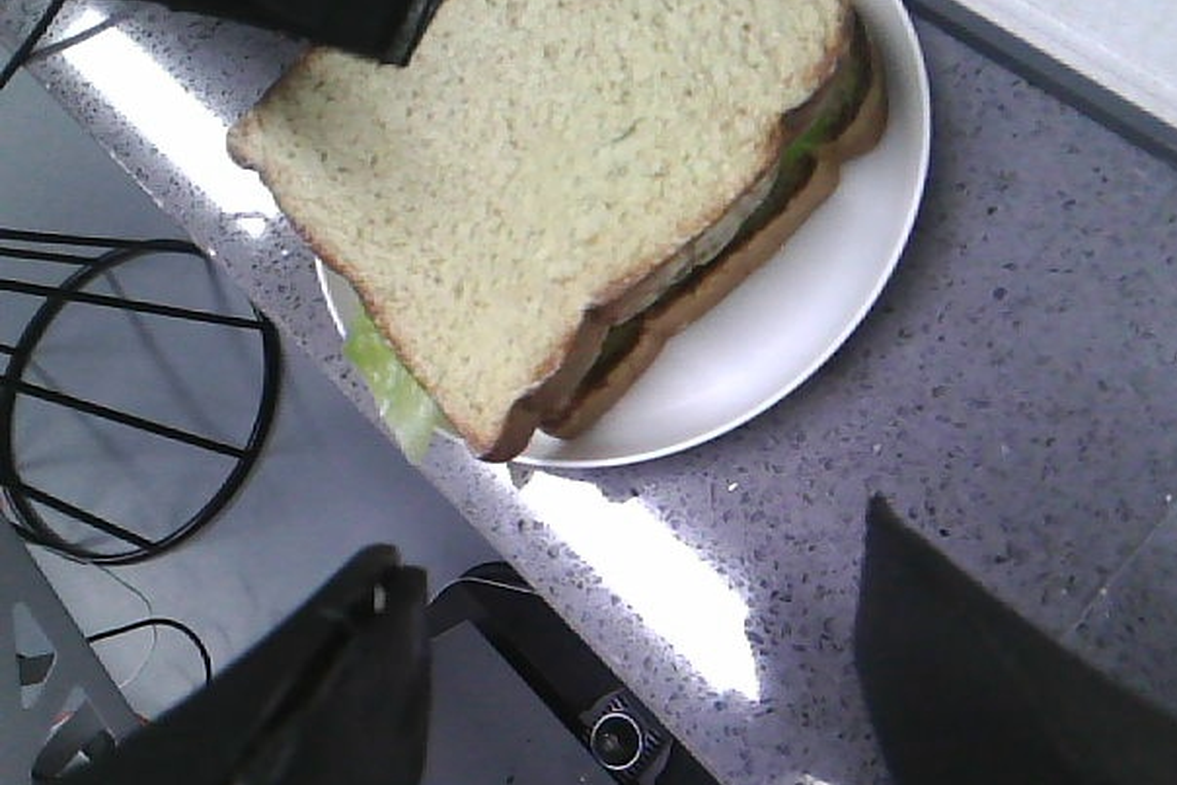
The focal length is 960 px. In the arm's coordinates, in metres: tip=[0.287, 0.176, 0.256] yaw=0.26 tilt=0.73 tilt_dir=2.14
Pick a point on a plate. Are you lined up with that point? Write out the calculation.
Plate: pixel (786, 320)
Where the gripper would land if lowered vertically: (786, 644)
Gap right in the image ≈ 0.009 m
Gap up in the image ≈ 0.083 m
Image right, in the arm's axes = (cos(yaw), sin(yaw)) = (cos(0.26), sin(0.26)) = (0.966, 0.257)
Image up, in the arm's axes = (-sin(yaw), cos(yaw)) = (-0.257, 0.966)
Move = gap right × image right + gap up × image up = 0.009 × (0.966, 0.257) + 0.083 × (-0.257, 0.966) = (-0.013, 0.082) m
New position = tip + move = (0.287, 0.176) + (-0.013, 0.082) = (0.274, 0.258) m
Length of the move = √((-0.013)² + 0.082²) = 0.083 m
Lined up (within 0.02 m)? 0.083 ≥ 0.02, so no
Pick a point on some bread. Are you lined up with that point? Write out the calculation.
Bread: pixel (612, 80)
Where the gripper would land if lowered vertically: (786, 644)
Gap right in the image ≈ -0.022 m
Gap up in the image ≈ 0.125 m
Image right, in the arm's axes = (cos(yaw), sin(yaw)) = (cos(0.26), sin(0.26)) = (0.966, 0.257)
Image up, in the arm's axes = (-sin(yaw), cos(yaw)) = (-0.257, 0.966)
Move = gap right × image right + gap up × image up = -0.022 × (0.966, 0.257) + 0.125 × (-0.257, 0.966) = (-0.053, 0.115) m
New position = tip + move = (0.287, 0.176) + (-0.053, 0.115) = (0.234, 0.291) m
Length of the move = √((-0.053)² + 0.115²) = 0.127 m
Lined up (within 0.02 m)? 0.127 ≥ 0.02, so no
